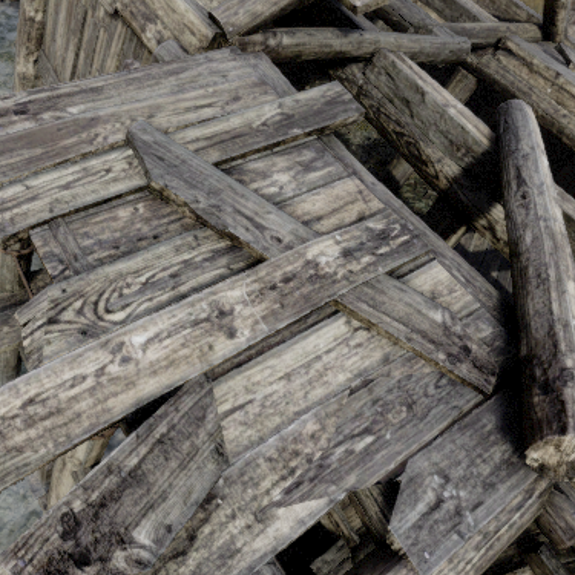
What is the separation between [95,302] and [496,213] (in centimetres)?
475

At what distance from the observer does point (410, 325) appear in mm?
3490

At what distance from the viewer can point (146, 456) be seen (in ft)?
8.11

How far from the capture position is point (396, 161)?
11.6 m

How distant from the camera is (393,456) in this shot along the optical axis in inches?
119

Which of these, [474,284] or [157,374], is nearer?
[157,374]

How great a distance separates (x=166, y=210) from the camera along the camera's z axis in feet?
11.8

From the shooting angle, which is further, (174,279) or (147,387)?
(174,279)

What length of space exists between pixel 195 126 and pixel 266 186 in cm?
83

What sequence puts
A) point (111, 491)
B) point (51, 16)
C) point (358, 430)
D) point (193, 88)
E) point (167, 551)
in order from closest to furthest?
point (111, 491)
point (167, 551)
point (358, 430)
point (193, 88)
point (51, 16)

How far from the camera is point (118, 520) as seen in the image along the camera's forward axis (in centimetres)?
222

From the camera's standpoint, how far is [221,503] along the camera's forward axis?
8.63 feet

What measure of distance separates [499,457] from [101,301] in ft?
8.58

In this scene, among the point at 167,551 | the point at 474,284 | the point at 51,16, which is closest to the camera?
the point at 167,551

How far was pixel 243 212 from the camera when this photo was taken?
11.9ft

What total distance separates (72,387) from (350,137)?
12.0 m

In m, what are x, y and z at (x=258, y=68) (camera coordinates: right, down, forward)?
(-0.31, -2.26, 4.90)

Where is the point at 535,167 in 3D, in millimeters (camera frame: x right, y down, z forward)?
(2385, -1179, 4941)

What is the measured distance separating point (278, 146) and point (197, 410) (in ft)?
8.09

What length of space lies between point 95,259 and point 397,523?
2.44m

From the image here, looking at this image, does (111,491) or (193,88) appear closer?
(111,491)

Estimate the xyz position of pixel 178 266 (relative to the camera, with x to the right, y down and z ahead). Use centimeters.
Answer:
(-76, -16, 332)

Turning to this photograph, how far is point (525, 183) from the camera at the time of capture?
4.75 m
